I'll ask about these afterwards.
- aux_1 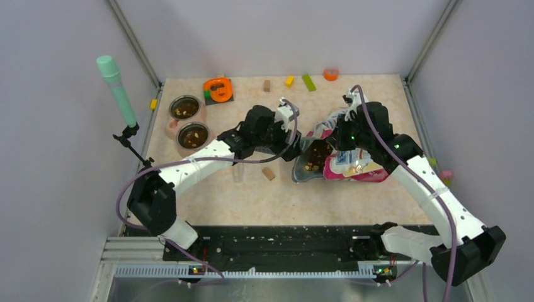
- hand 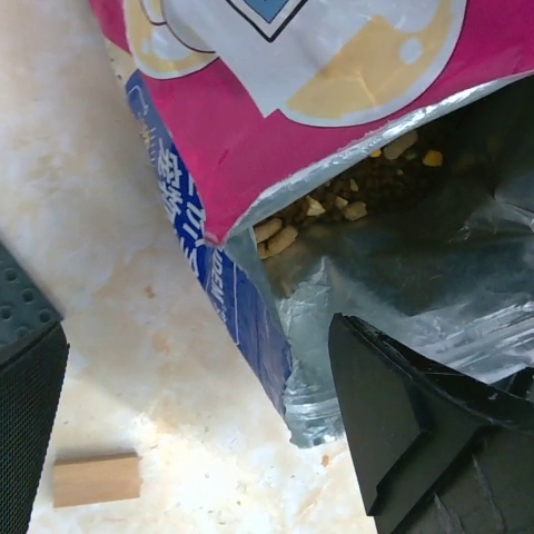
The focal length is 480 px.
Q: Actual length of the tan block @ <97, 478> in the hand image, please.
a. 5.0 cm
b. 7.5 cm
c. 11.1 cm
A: a
